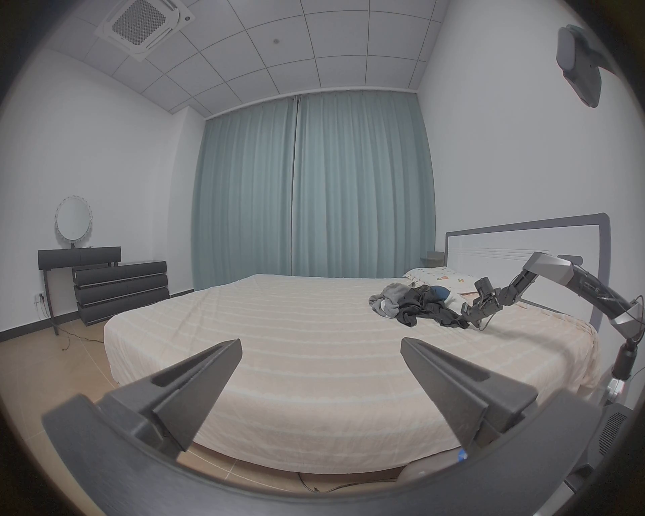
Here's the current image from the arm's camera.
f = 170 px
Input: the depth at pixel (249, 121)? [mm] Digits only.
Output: 2036
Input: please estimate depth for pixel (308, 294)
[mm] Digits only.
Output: 1077
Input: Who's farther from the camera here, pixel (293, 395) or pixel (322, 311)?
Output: pixel (322, 311)
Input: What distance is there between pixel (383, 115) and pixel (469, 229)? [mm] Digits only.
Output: 1775
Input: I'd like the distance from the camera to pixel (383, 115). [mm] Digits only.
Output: 1779
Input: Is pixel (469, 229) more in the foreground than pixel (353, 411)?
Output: no
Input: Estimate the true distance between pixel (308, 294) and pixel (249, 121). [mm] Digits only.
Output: 2621
